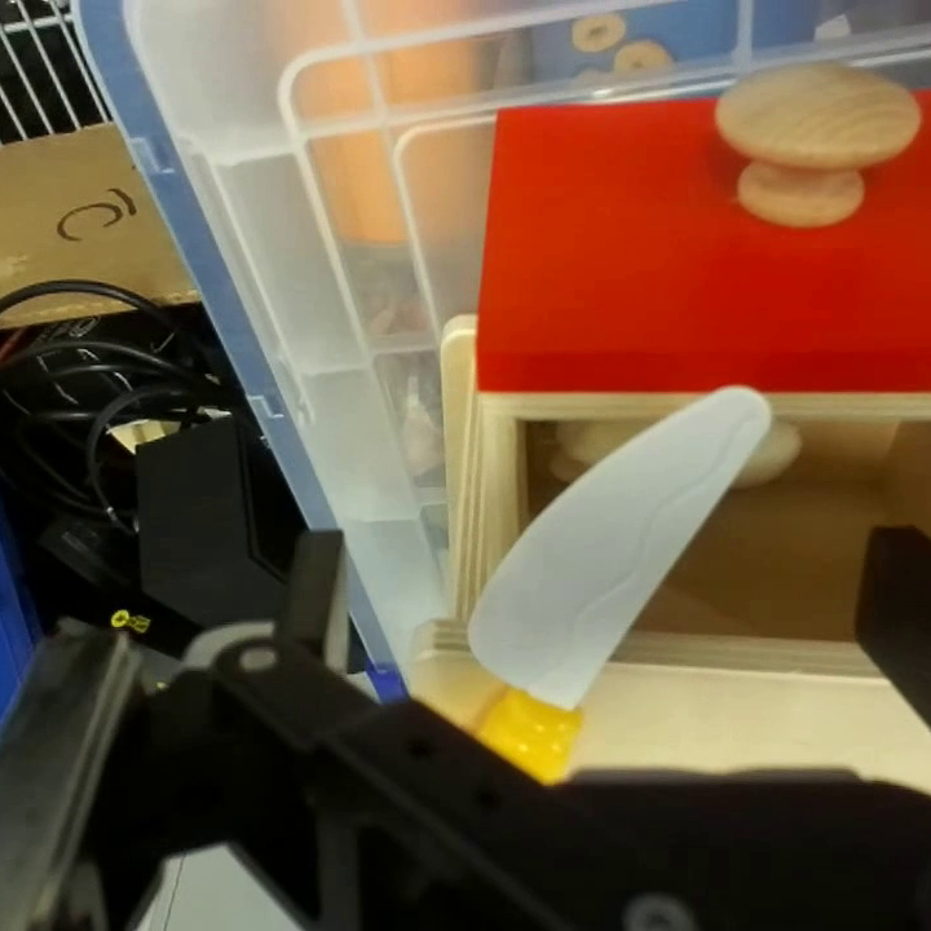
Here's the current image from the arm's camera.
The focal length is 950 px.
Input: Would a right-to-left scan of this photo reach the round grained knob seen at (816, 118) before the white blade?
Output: yes
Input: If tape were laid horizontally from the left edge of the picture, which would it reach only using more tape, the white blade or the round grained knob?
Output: the round grained knob
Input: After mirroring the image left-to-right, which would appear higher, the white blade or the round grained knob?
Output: the round grained knob
